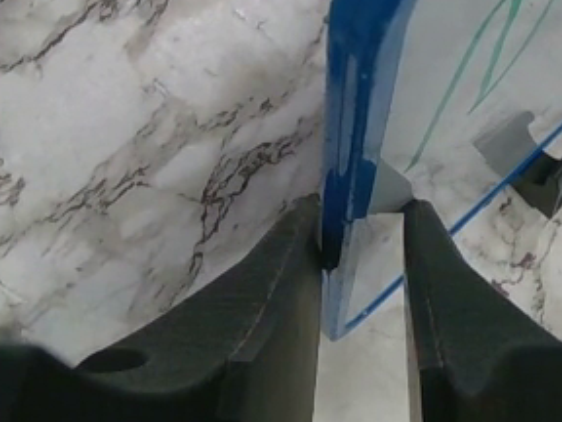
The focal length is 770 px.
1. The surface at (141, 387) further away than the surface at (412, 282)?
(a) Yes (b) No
(b)
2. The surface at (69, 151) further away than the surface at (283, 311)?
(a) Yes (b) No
(a)
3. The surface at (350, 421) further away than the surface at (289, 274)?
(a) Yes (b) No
(a)
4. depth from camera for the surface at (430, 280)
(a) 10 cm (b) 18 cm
(a)
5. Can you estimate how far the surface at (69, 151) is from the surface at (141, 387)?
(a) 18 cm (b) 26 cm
(a)
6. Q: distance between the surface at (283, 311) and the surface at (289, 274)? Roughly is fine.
1 cm
